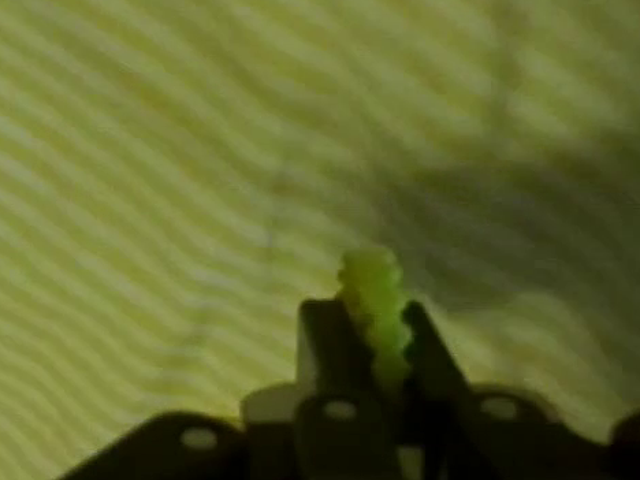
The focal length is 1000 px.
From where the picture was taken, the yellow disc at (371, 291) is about 16.2 centimetres away.
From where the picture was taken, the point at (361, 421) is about 12.7 centimetres away.
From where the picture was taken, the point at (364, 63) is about 20.5 centimetres away.
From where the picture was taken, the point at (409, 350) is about 15.4 centimetres away.
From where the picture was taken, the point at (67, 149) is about 23.0 centimetres away.
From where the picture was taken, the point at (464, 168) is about 20.7 centimetres away.
